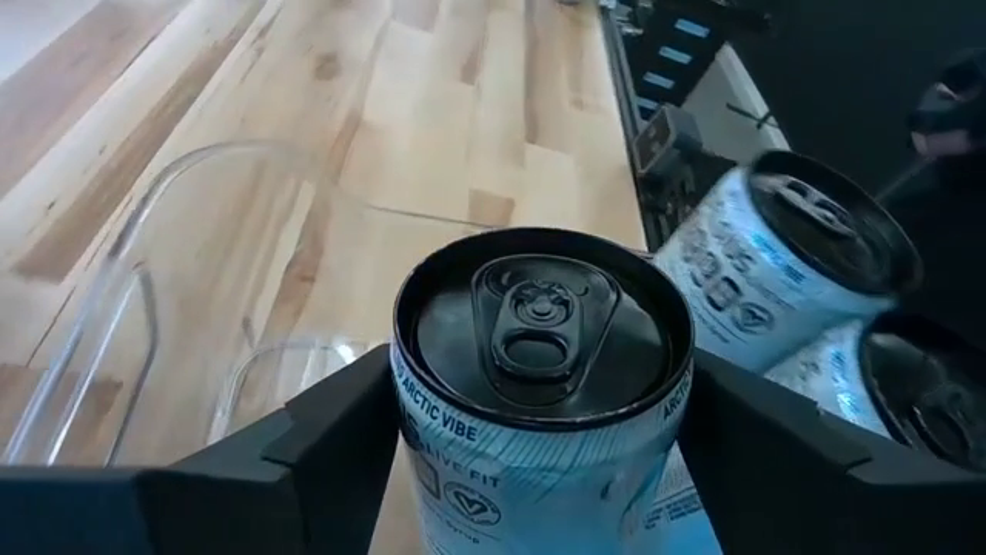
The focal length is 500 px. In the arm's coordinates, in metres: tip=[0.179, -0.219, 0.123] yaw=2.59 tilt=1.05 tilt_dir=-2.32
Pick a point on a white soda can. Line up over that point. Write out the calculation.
White soda can: pixel (538, 333)
Where the gripper would land: (542, 369)
Gap right in the picture ≈ -0.010 m
Gap up in the picture ≈ -0.005 m (measured parallel to the ground, though from here the point appears above the landing spot)
Picture right, in the arm's axes = (cos(yaw), sin(yaw)) = (cos(2.59), sin(2.59)) = (-0.852, 0.524)
Picture up, in the arm's axes = (-sin(yaw), cos(yaw)) = (-0.524, -0.852)
Move = gap right × picture right + gap up × picture up = -0.010 × (-0.852, 0.524) + (-0.005) × (-0.524, -0.852) = (0.011, -0.001) m
Target = tip + move = (0.179, -0.219) + (0.011, -0.001) = (0.190, -0.220) m
Length of the move = √(0.011² + (-0.001)²) = 0.011 m
Lined up to begin with (within 0.02 m)? 0.011 < 0.02, so yes
